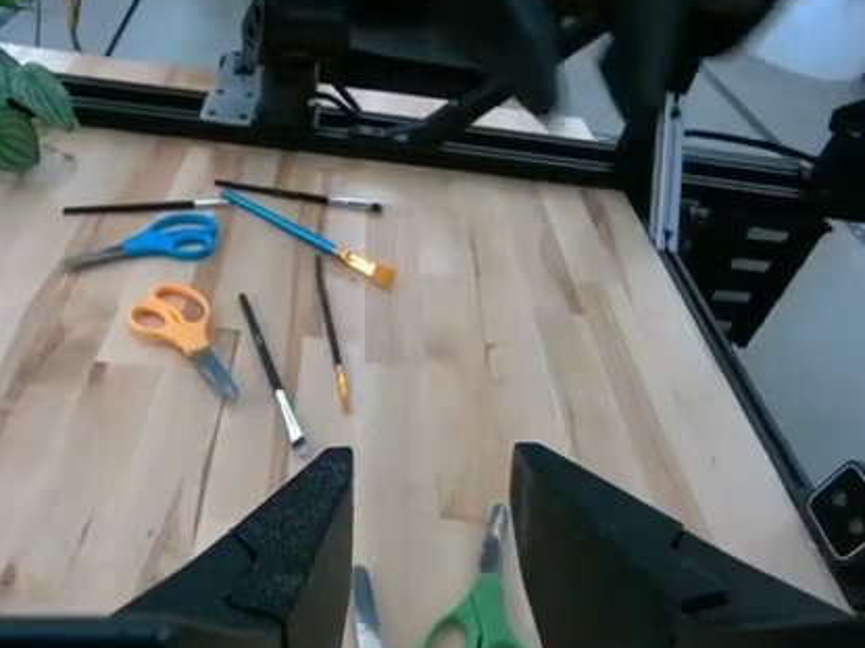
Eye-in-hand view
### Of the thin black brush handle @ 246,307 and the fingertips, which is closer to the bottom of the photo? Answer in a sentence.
The fingertips are nearer the bottom of the photo than the thin black brush handle @ 246,307.

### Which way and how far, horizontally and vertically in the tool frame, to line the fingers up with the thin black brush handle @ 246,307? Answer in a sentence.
The alignment correction needed for the thin black brush handle @ 246,307 in the gripper frame is 101 mm left and 80 mm down.

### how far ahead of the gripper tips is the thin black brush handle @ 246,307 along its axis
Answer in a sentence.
The forward distance from the fingertips along the gripper's axis to the thin black brush handle @ 246,307 is 374 mm.

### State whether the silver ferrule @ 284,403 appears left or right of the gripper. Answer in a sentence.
The side of the gripper that the silver ferrule @ 284,403 is on is the left.

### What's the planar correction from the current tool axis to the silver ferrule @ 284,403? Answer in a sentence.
The in-plane displacement from the gripper axis to the silver ferrule @ 284,403 amounts to 65 mm left and 118 mm down.

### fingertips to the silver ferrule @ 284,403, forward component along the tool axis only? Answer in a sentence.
Along the gripper's pointing direction, the silver ferrule @ 284,403 lies ahead of the fingertips by 290 mm.

